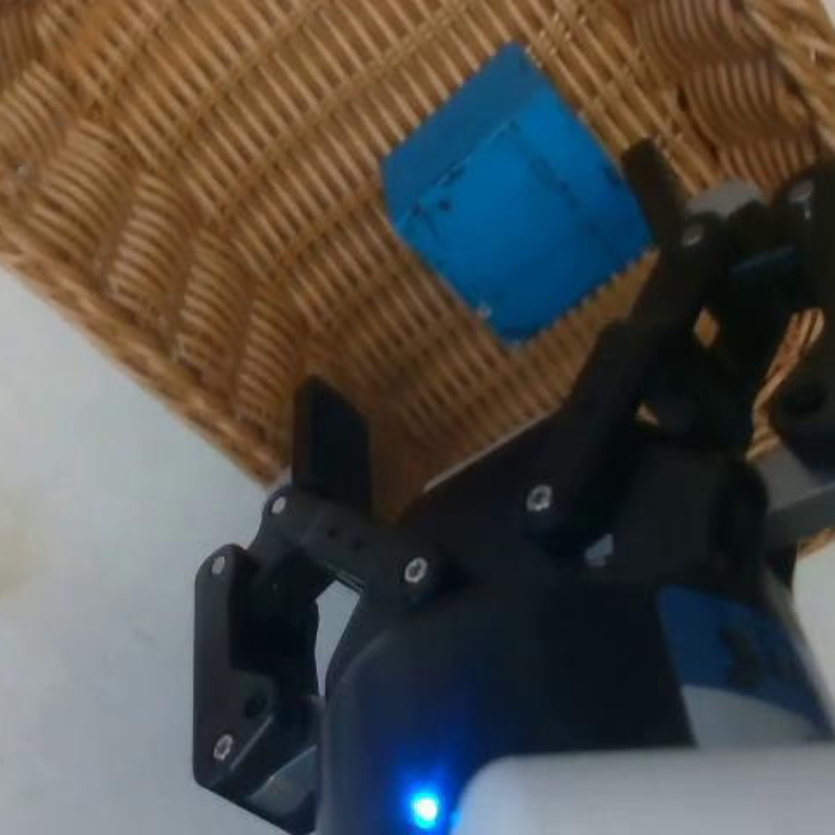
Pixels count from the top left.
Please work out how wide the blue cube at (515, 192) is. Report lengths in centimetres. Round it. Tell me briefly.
5cm
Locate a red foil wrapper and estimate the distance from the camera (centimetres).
I can't tell, because I don't see any red foil wrapper.
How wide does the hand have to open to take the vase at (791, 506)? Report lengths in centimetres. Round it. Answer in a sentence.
I can't see the vase here.
